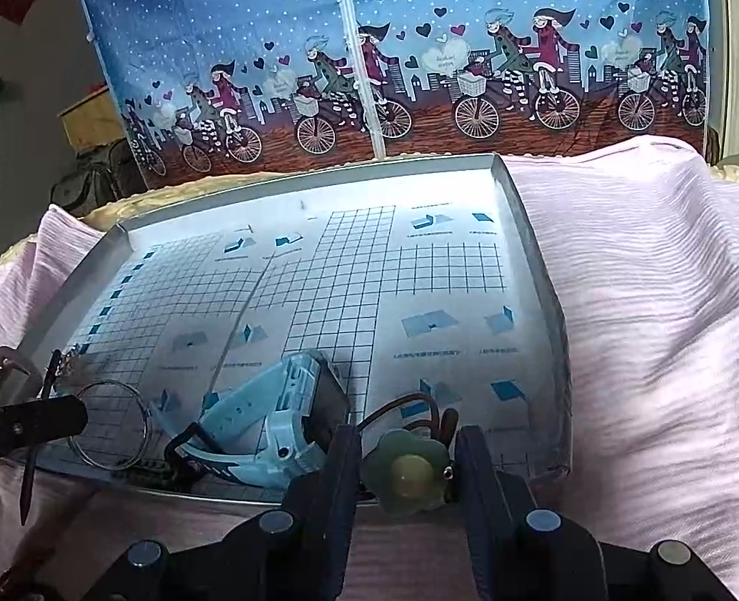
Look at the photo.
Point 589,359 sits eighteen centimetres from the camera.
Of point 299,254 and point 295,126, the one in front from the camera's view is point 299,254.
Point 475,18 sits seventy-one centimetres from the camera.
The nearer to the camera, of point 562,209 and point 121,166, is point 562,209.
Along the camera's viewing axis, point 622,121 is seventy-seven centimetres out.
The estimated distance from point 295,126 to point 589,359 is ninety-four centimetres.
